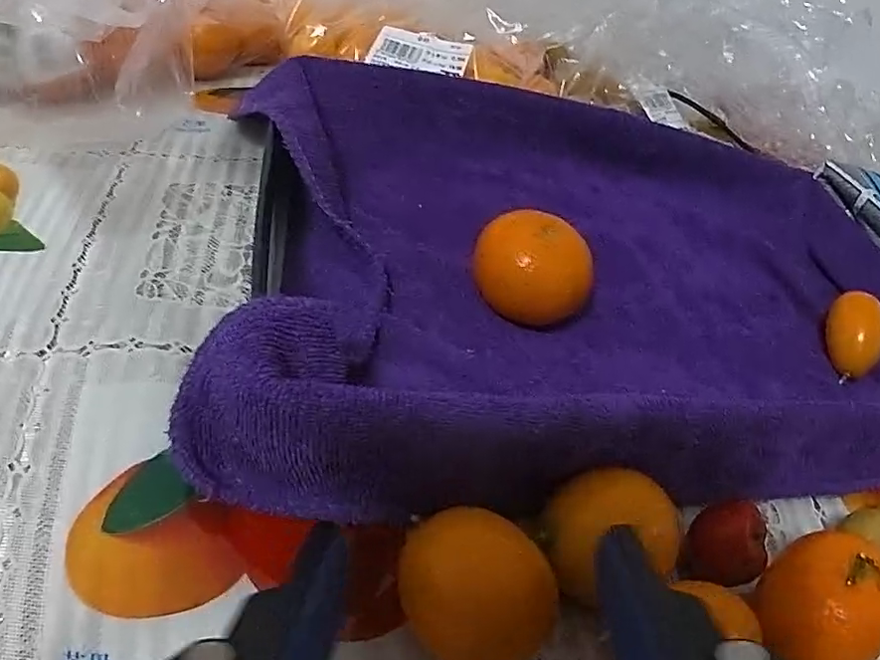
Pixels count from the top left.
the orange seen at (530, 260) measured width: 4 centimetres
range the orange seen at (530, 260) to the purple towel seen at (364, 394): 9 centimetres
farther from lens, the orange seen at (530, 260) or the purple towel seen at (364, 394): the orange
